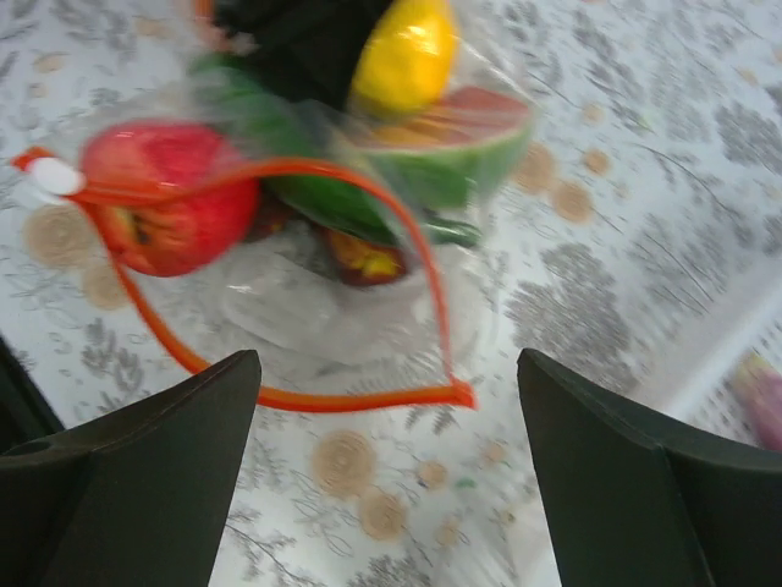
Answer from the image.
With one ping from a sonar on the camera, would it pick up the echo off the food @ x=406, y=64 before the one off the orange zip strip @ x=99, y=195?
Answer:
no
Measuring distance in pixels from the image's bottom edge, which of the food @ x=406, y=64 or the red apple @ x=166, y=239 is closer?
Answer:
the red apple
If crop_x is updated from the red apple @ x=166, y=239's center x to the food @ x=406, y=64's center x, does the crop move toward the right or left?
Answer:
right
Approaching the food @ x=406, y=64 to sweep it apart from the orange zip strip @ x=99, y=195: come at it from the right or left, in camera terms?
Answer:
left
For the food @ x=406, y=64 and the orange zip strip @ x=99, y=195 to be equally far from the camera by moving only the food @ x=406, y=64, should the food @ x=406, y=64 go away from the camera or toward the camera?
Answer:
toward the camera
